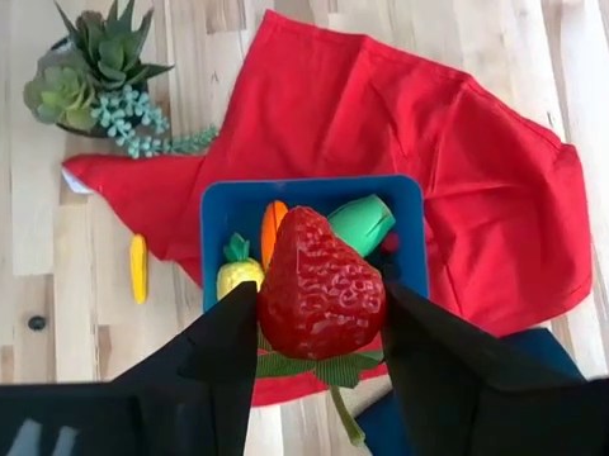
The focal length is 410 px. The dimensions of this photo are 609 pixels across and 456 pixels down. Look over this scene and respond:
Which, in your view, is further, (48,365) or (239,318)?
(48,365)

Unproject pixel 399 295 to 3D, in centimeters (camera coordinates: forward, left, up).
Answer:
(9.5, -2.2, -1.6)

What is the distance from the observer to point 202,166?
407 mm

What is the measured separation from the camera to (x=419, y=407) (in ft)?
0.263

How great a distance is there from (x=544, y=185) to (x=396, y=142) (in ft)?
0.465

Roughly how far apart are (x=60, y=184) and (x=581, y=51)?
55.9 cm

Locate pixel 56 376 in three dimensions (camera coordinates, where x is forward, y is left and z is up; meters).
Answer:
(0.390, 0.245, -0.147)

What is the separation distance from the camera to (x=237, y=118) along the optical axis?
419mm

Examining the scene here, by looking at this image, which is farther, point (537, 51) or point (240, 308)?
point (537, 51)

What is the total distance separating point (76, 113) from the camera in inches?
13.98

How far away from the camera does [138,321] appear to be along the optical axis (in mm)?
398

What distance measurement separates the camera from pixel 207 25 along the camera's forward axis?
0.437 meters

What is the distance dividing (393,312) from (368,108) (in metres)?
0.362

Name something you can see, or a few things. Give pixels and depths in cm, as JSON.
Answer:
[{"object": "red toy strawberry", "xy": [320, 284], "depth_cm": 9.1}]

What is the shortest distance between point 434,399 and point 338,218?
11.89 inches

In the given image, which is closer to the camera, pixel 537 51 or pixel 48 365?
pixel 48 365

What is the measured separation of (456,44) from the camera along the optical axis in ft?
1.429

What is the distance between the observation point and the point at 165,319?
0.398m
